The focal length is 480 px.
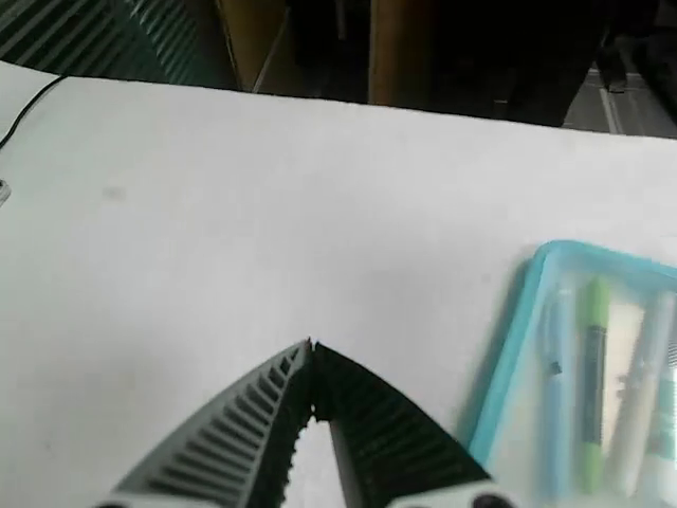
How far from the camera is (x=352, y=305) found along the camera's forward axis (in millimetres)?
315

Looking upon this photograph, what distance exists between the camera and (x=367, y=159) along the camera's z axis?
401mm

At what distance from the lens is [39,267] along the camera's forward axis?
1.109 feet

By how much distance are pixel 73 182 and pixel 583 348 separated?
0.397 m

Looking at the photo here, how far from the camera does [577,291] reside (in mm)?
321

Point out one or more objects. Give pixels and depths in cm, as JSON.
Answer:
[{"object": "pouch", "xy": [508, 361], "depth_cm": 29.2}]

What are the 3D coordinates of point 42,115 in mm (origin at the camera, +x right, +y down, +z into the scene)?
(-272, -127, 441)

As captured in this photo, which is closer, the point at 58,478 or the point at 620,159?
the point at 58,478

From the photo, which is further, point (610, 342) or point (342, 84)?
point (342, 84)

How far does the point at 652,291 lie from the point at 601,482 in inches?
5.38

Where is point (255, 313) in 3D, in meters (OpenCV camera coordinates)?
(-0.054, 0.039, 0.312)

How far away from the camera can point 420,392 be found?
28.0 centimetres

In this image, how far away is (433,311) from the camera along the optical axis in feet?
1.023

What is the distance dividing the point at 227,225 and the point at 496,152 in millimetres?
230

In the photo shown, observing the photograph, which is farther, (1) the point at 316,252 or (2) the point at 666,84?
(2) the point at 666,84

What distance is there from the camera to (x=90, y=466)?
0.842 feet

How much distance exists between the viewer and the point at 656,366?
28.8cm

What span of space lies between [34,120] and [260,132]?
0.688 ft
